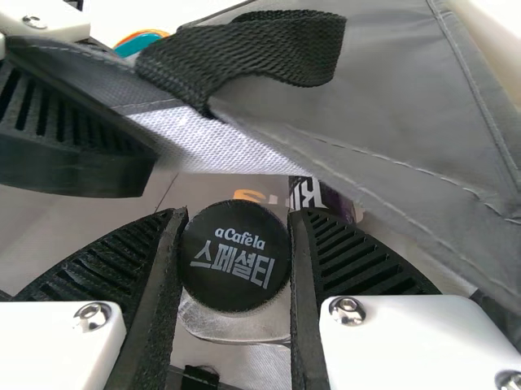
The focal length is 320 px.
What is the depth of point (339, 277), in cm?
8.0
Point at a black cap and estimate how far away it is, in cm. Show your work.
Pixel: (234, 259)
Opposite edges: (234, 200), (234, 312)
Span in pixels = 312 - 200 = 112 px
True span ~ 3.5 cm
Depth = focal length * true span / span in pixels = 320 * 3.5 / 112 = 10.0 cm
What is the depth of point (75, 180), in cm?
10.6
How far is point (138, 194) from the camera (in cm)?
12.3
